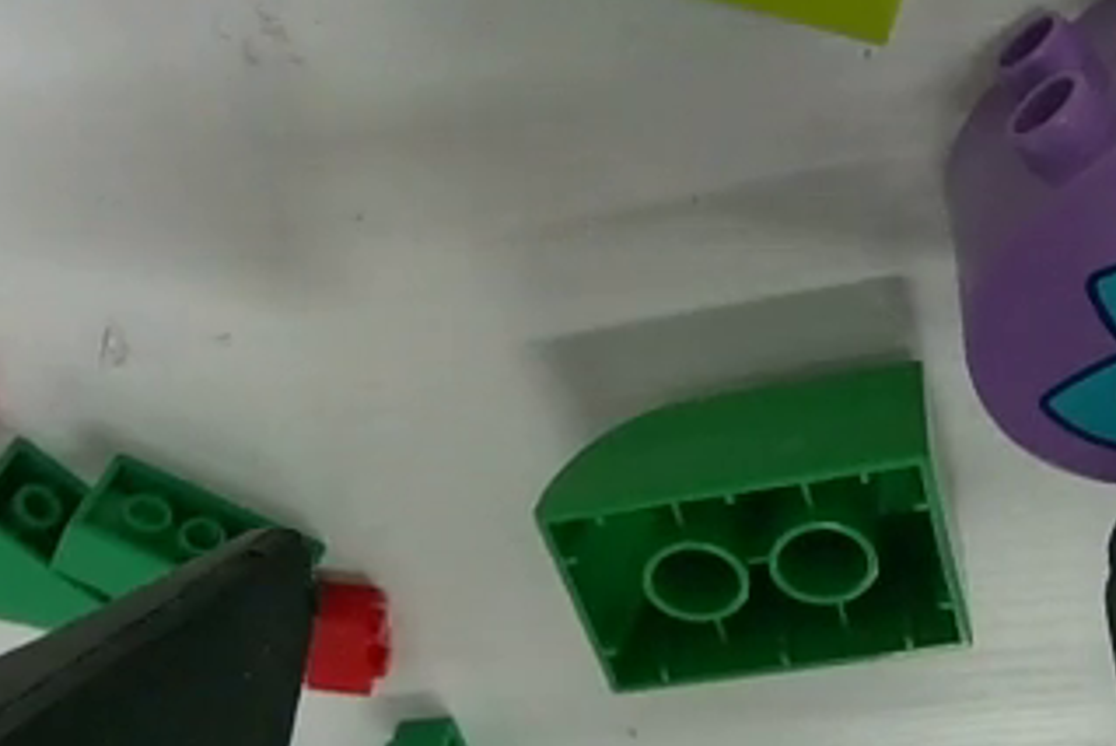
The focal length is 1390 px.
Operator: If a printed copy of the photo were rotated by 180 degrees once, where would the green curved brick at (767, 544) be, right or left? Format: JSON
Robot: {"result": "left"}
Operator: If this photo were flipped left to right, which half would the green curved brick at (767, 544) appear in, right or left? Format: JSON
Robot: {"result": "left"}
